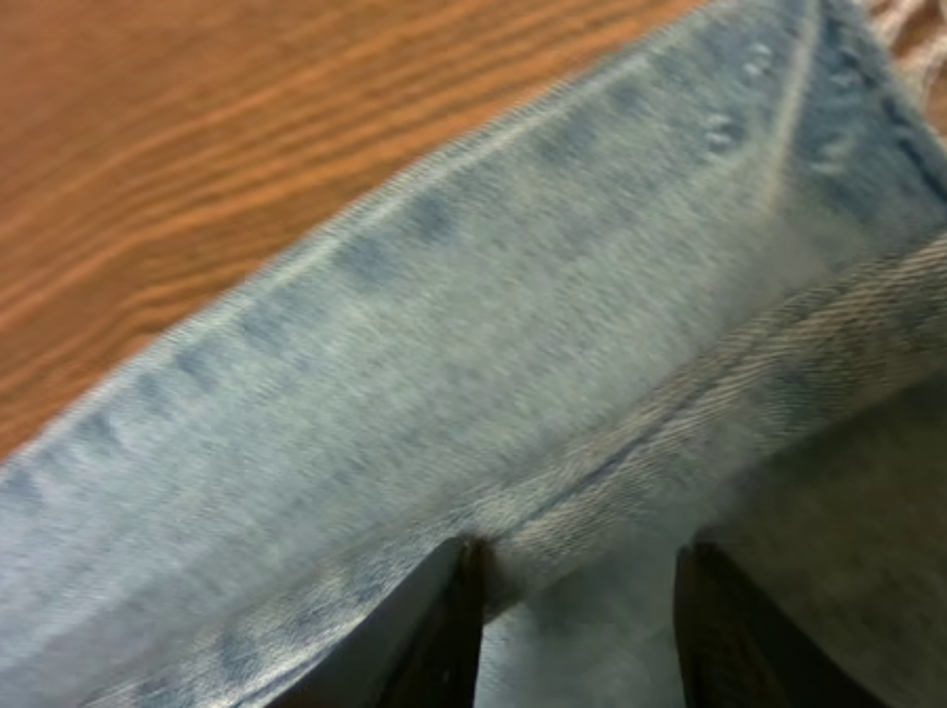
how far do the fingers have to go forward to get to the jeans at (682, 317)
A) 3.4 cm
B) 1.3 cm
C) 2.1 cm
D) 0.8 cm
A) 3.4 cm
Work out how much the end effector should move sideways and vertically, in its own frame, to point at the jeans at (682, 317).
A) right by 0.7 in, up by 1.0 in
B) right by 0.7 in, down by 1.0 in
A) right by 0.7 in, up by 1.0 in
